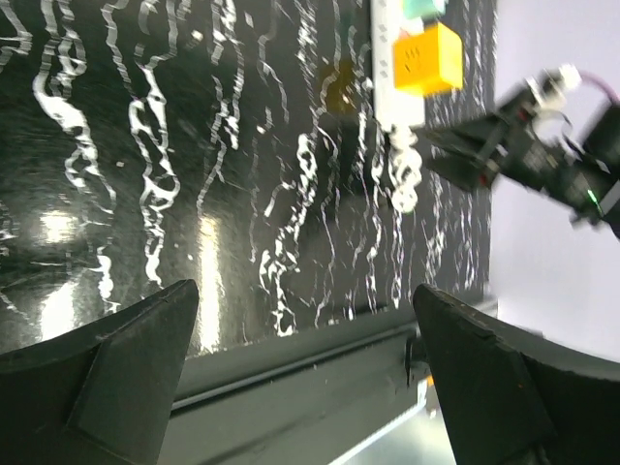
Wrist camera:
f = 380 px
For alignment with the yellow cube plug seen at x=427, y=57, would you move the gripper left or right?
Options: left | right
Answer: right
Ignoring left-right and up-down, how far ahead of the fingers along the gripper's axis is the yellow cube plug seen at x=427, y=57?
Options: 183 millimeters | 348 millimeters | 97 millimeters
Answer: 348 millimeters
